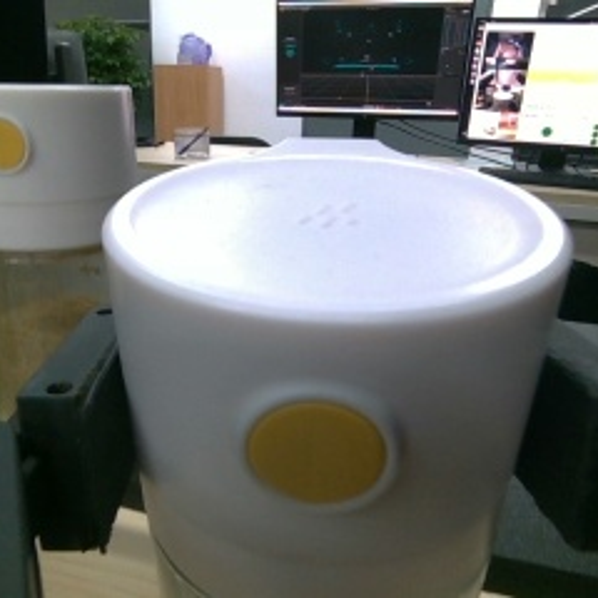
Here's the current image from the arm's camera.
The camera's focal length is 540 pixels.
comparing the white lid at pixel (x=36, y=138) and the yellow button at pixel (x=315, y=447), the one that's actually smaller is the yellow button.
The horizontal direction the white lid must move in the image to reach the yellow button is right.
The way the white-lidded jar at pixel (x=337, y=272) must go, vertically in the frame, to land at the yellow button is down.
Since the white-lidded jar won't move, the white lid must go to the right in the image to meet it.
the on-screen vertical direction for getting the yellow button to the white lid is up
